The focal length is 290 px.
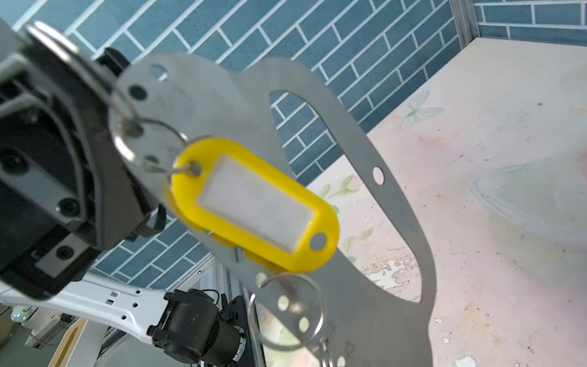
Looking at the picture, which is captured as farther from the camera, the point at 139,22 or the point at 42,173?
the point at 139,22

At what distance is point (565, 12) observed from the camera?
0.475 metres

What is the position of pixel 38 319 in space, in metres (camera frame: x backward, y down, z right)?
(-1.101, 0.460, -0.899)

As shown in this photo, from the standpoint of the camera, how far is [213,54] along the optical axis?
59.8 cm

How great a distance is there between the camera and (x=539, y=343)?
242 mm

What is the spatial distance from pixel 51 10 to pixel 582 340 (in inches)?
31.44

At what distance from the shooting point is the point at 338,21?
2.055 ft

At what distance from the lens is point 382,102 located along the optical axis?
0.719m

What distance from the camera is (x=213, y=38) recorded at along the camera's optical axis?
1.931 feet

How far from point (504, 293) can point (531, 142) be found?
0.228 metres

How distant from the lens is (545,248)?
293mm

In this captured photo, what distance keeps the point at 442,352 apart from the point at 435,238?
0.489ft

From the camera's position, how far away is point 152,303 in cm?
41.4

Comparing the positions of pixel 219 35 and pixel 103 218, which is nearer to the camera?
pixel 103 218

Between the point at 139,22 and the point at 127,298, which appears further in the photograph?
the point at 139,22

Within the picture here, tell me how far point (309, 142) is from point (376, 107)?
18.9cm

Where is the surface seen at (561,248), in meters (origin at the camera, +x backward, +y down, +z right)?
(-0.283, 0.067, 0.302)
